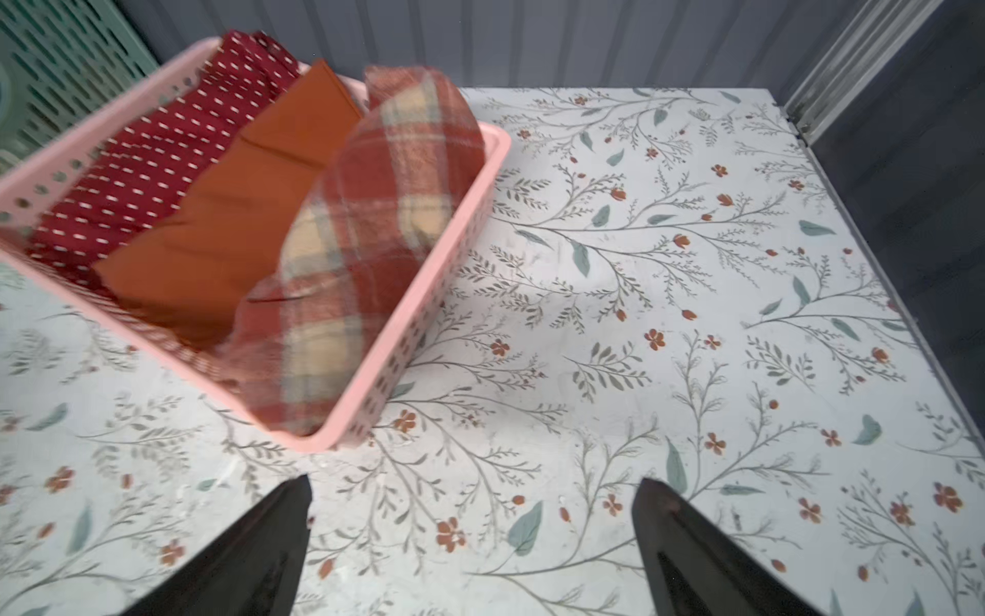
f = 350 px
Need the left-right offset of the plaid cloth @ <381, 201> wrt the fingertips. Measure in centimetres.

Left by 8 centimetres.

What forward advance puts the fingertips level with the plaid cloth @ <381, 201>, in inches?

8 inches.

